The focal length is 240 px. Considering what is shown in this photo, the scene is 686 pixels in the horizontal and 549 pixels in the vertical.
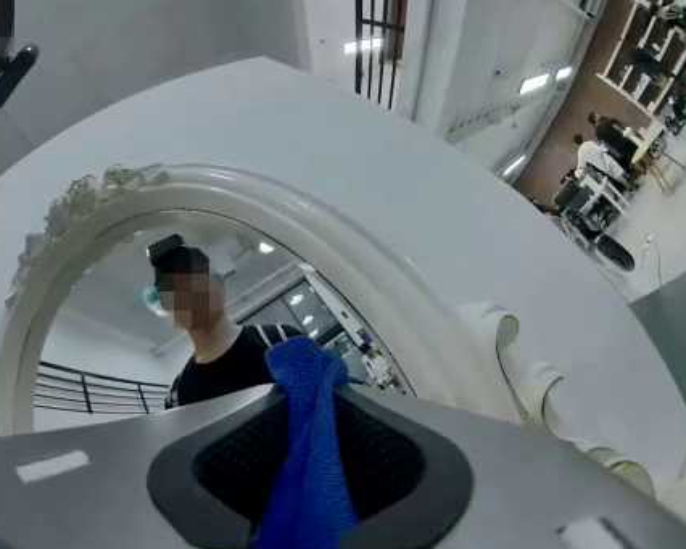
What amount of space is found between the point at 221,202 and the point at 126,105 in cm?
70.0

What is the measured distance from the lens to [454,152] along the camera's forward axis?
0.316 metres

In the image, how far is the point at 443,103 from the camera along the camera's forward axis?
1.963 meters

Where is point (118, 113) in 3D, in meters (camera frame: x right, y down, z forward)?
(-0.619, -0.452, 0.430)

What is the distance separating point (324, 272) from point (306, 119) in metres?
0.280

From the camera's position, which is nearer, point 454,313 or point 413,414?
point 413,414

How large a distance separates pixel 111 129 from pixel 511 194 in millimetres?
809

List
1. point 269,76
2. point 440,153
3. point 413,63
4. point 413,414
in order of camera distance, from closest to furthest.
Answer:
point 413,414 < point 440,153 < point 269,76 < point 413,63

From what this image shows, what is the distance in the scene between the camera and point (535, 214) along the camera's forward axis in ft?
0.868

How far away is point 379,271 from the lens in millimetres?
180

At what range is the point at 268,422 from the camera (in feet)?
0.255

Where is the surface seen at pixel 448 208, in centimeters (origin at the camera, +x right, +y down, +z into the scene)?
(11.5, -7.0, 25.2)

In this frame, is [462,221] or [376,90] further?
[376,90]

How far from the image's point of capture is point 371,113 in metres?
0.361

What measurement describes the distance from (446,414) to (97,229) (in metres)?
0.401

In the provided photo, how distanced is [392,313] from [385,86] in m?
3.354

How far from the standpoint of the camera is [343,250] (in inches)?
7.36

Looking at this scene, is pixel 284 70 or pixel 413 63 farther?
pixel 413 63

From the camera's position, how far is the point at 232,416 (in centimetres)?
6.9

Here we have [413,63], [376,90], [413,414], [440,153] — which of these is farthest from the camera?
[376,90]

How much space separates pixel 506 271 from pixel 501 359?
0.314ft

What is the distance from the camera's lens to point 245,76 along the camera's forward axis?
1.538 ft

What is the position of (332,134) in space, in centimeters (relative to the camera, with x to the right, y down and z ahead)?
(-1.1, -19.9, 31.6)
